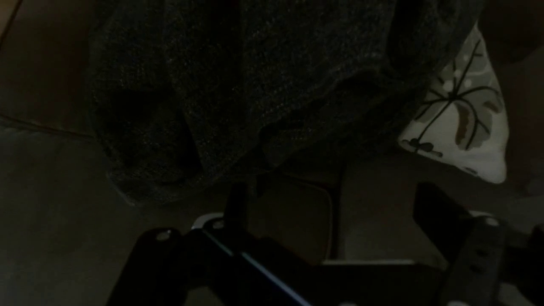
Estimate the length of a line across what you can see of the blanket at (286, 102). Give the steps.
True span ≈ 33.4 cm
Endpoints: (90, 102), (420, 102)
Apparent span = 420 − 90 = 330 px
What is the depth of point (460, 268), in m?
0.085
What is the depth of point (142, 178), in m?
0.355
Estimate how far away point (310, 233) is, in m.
0.475
